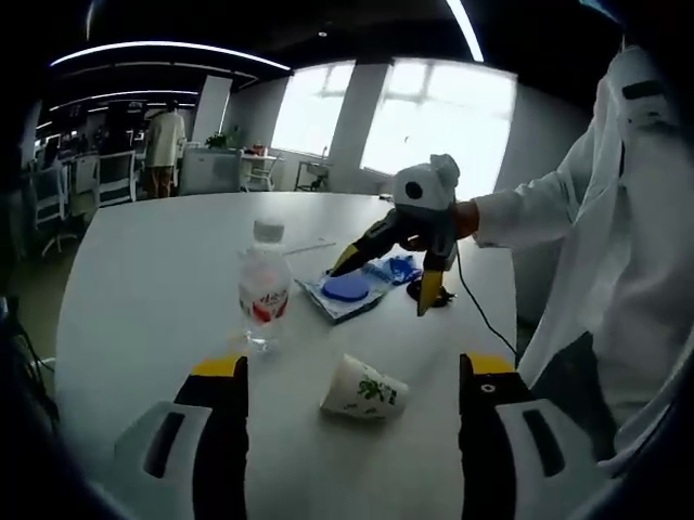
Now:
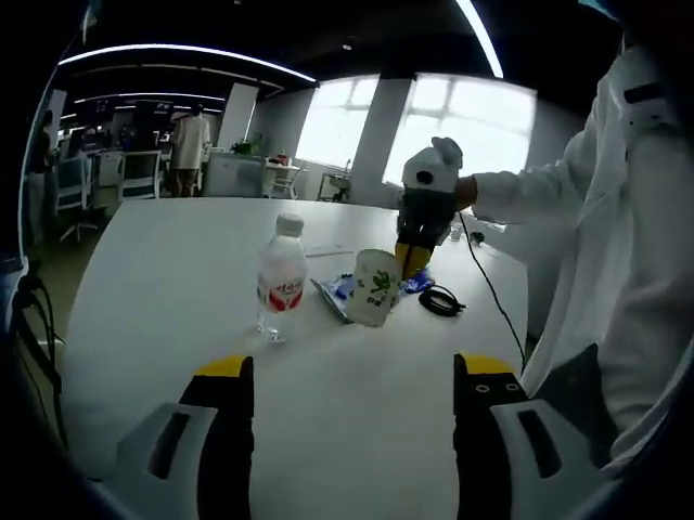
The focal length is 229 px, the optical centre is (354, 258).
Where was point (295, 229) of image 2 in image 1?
[275, 234]
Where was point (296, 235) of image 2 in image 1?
[276, 241]
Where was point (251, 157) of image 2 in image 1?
[226, 150]
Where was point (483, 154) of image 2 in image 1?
[462, 137]
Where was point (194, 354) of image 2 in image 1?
[183, 373]
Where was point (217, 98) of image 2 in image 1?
[190, 92]
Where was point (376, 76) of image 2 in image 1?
[352, 62]
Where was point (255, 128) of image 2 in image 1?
[229, 120]
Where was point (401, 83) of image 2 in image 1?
[378, 69]
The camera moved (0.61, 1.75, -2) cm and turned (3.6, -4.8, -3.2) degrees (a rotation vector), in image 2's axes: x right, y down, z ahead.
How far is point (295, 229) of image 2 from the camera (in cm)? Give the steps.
Same point in image 1: (275, 234)
Lens distortion: small
Without the rotation = (275, 234) rotated by (-3.6, 4.8, 3.2) degrees = (297, 245)
Parallax in y = 245 - 229 = 16 px
Pixels from centre = 245 - 258 = -13 px
Depth = (focal length * move down - pixels from centre * move ahead) / parallax = (229 * 1.75 - (-13) * (-2)) / 16 = (400.75 - 26) / 16 = 374.75 / 16 = 23.4 cm
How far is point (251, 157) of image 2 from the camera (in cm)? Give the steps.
Same point in image 1: (226, 150)
Lens distortion: too large to triangulate
Estimated depth: about 142.0 cm
